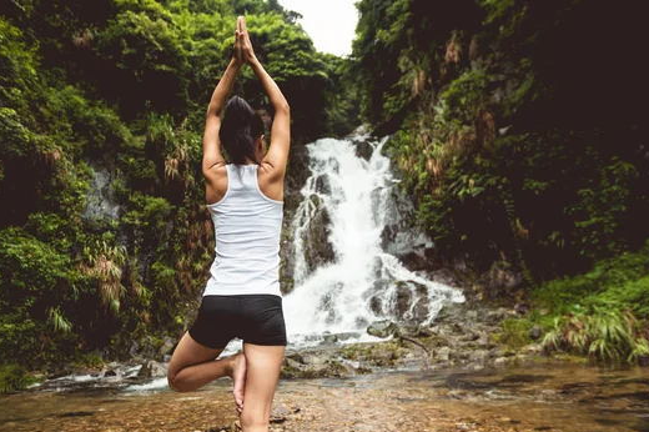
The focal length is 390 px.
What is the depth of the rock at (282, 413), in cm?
391.2
